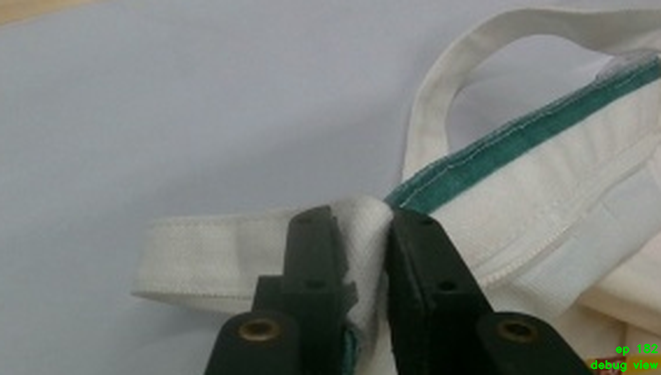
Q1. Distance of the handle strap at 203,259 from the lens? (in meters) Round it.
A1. 0.14 meters

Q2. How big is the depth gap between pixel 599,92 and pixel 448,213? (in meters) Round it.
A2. 0.05 meters

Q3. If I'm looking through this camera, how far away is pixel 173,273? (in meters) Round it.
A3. 0.15 meters

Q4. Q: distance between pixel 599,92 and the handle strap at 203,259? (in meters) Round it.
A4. 0.14 meters

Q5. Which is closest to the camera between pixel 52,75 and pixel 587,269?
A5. pixel 587,269

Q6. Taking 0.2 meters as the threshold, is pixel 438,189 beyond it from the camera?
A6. no

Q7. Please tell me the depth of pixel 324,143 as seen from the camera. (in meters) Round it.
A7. 0.26 meters

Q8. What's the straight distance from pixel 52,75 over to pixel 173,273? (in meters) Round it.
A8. 0.16 meters

